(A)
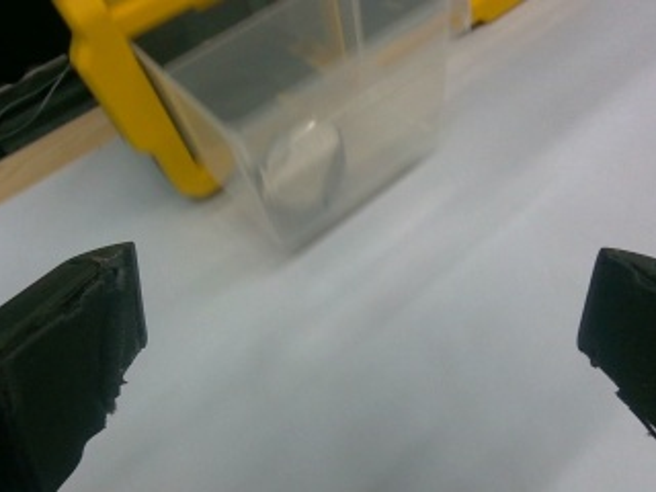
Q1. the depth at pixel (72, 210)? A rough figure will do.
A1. It's 30cm away.

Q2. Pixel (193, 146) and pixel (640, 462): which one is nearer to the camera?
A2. Going with pixel (640, 462).

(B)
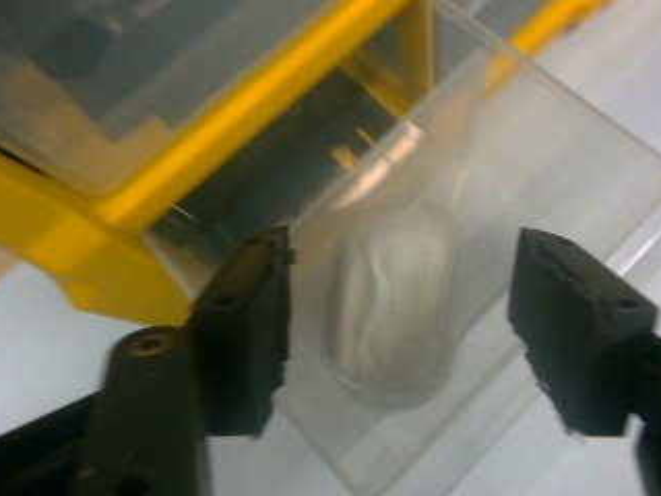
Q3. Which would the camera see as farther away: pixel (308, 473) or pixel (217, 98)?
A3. The more distant is pixel (308, 473).

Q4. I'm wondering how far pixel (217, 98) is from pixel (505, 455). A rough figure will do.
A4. Roughly 18cm.

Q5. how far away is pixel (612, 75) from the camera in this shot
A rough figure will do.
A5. I'd say 23cm.

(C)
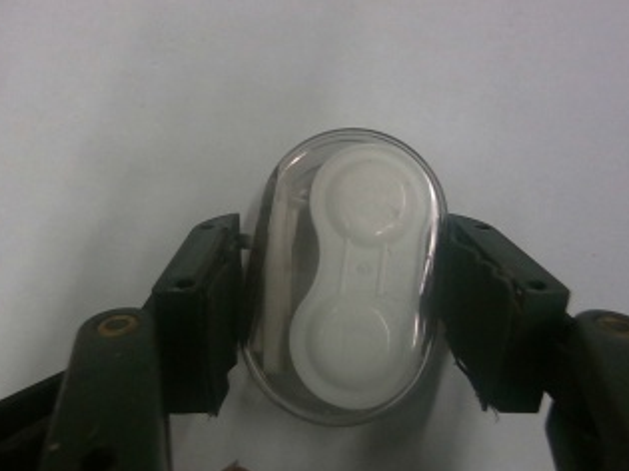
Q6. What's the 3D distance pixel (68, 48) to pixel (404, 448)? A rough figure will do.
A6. They're about 14cm apart.

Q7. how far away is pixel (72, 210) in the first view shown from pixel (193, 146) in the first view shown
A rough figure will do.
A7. About 12cm.

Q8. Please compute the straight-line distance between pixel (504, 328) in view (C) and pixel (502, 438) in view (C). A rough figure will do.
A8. Estimated: 4cm.

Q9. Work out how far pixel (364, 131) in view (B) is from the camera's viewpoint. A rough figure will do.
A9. That's 23cm.

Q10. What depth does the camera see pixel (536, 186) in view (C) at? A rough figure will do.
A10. Maybe 11cm.

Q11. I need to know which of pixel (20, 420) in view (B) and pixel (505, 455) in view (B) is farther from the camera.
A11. Pixel (20, 420) in view (B) is further.

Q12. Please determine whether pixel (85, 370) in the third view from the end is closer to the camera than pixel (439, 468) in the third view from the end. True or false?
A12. true

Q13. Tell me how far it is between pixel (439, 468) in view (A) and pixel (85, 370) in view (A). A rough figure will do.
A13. Straight line: 15cm.

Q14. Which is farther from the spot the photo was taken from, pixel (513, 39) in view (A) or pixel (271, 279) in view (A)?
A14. The farther one is pixel (513, 39) in view (A).

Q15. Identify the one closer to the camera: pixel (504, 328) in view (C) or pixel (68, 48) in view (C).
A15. Should be pixel (504, 328) in view (C).

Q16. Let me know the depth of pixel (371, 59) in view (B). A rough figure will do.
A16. That's 21cm.

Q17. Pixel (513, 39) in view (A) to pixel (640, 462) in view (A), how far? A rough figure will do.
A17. Estimated: 28cm.

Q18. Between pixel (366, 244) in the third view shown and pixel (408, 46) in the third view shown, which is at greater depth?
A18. My answer is pixel (408, 46) in the third view shown.

